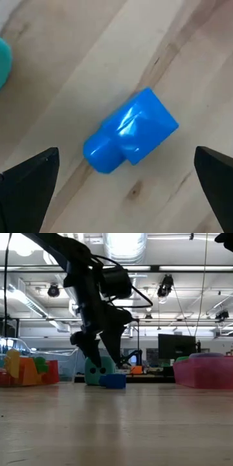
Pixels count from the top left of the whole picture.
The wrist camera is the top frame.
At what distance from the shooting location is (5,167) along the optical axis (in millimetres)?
147

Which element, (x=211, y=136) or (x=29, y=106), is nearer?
(x=29, y=106)

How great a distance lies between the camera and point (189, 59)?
0.536 feet

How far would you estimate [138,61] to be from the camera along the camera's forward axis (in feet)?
0.516

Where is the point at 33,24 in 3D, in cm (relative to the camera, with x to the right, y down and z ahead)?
(-5.8, -6.5, 14.5)

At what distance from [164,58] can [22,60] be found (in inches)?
4.07

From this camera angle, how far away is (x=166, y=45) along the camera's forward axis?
160mm

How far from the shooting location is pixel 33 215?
0.253 ft

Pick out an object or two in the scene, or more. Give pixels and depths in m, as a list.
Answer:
- blue block (131, 140): 0.127 m

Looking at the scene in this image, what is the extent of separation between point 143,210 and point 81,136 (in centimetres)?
7.6

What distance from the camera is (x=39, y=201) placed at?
8.2 centimetres

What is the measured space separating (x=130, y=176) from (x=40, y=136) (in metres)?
0.074

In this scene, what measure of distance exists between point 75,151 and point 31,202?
79mm

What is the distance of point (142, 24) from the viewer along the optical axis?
6.16 inches

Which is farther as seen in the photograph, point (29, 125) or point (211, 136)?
point (211, 136)

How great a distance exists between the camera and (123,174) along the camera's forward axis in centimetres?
16.0

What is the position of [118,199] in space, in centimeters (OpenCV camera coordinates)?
(0.2, 6.4, 16.1)
